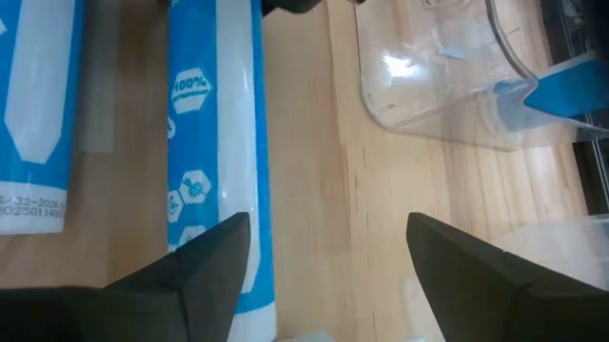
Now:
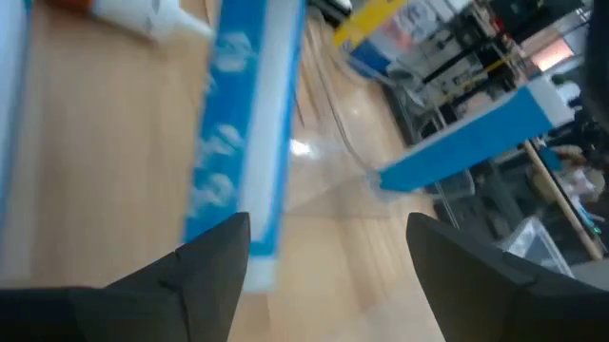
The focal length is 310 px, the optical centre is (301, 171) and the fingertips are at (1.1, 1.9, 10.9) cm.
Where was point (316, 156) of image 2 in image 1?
[424, 70]
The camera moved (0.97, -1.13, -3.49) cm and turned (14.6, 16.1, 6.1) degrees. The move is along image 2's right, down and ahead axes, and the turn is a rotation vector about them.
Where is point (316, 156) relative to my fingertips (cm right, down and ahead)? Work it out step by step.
Match in image 1: (424, 70)
Lens distortion: small
With the camera's turn undone = (424, 70) rotated by (-14.6, -16.1, -6.1) degrees = (321, 149)
Parallax in y = 149 - 156 = -7 px, too small to triangulate
Depth ≈ 36.7 cm
Right of the camera = (x - centre x) × depth / focal length = (316 - 301) × 36.7 / 310 = 1.8 cm
Down from the camera = (y - centre y) × depth / focal length = (156 - 171) × 36.7 / 310 = -1.8 cm
Offset = (right, down, depth) - fingertips = (1.8, -1.8, 36.7) - (1.1, 1.9, 10.9) = (0.7, -3.7, 25.8) cm
If I closed now, would that point be between the fingertips? no
